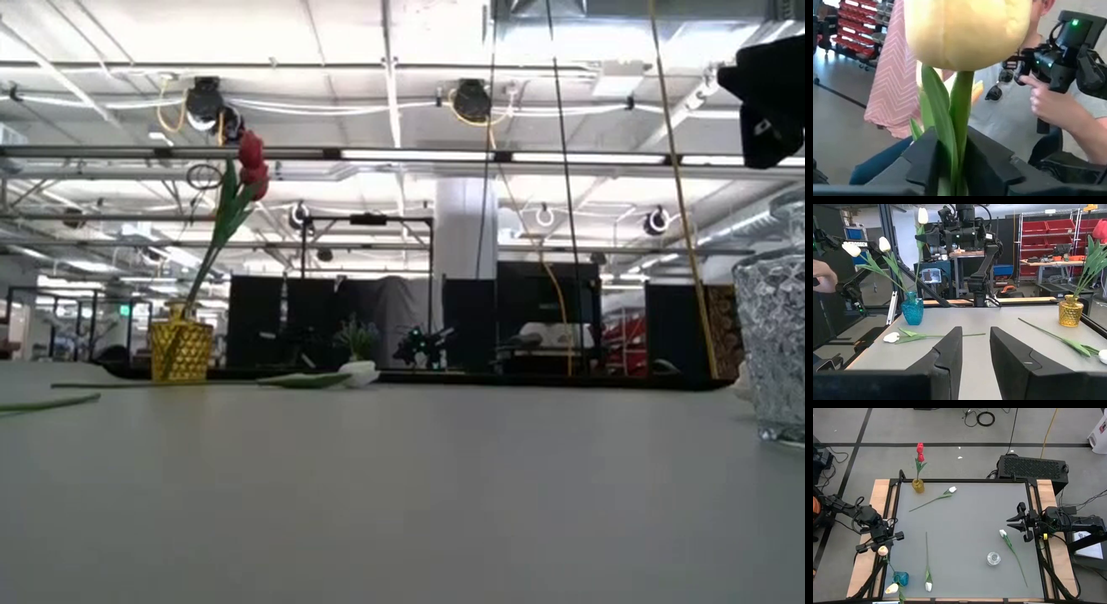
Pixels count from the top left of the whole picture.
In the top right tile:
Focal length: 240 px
- How big is the sideways gap from the hand to the hand-held controller at (1064,58), and which way in cm?
= 23 right
- What forward distance along the gripper's pointing direction separates the fingertips from the hand-held controller at (1064,58) in cm? Digits only.
= 33
- What move in the plane at right angles to the fingers makes the tool tip face the cream tulip at (970,11) head-on in cm?
= 0 right; 6 up
